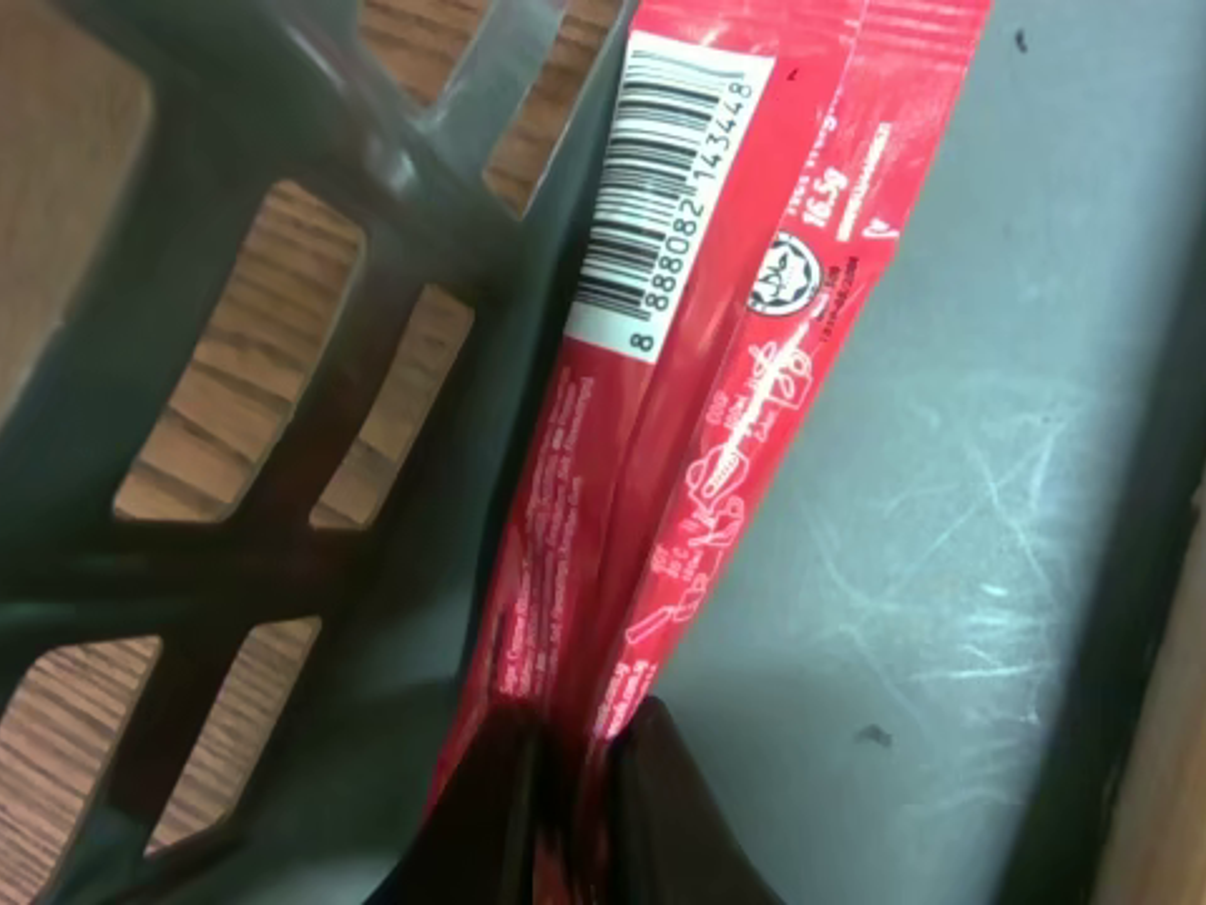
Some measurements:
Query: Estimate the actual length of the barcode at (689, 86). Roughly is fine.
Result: Maybe 4 centimeters.
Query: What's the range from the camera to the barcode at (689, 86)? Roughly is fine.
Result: Roughly 9 centimeters.
